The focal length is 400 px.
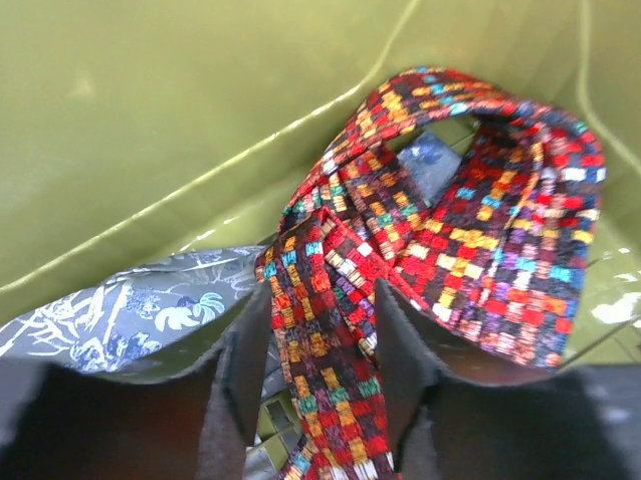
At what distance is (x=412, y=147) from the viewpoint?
0.671 ft

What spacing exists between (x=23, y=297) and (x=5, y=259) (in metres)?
0.033

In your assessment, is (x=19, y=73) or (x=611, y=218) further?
(x=611, y=218)

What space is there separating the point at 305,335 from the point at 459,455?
10.6 cm

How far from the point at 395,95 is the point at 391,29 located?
0.027m

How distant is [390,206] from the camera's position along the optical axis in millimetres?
192

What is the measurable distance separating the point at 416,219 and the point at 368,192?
27 mm

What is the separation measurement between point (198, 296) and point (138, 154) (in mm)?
64

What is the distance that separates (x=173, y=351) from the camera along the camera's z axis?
86 millimetres

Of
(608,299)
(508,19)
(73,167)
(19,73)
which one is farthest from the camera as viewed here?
(608,299)

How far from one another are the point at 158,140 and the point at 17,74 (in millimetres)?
50

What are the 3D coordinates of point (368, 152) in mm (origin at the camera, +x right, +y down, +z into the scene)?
(25, -46, 207)

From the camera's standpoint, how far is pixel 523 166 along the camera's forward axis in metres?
0.185

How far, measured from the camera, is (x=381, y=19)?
162mm

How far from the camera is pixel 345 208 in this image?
0.655 ft

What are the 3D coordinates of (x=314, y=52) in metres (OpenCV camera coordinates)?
(-0.002, -0.077, 0.161)

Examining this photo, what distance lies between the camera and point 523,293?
0.528 ft

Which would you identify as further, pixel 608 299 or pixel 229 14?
pixel 608 299

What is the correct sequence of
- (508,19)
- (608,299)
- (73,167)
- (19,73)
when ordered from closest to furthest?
(19,73) < (73,167) < (508,19) < (608,299)

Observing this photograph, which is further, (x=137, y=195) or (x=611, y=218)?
(x=611, y=218)

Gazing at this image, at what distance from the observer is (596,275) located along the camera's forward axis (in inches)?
7.81

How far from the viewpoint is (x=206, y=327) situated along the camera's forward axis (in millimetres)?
103

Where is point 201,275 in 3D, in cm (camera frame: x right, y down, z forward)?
(-5.5, 1.6, 18.1)
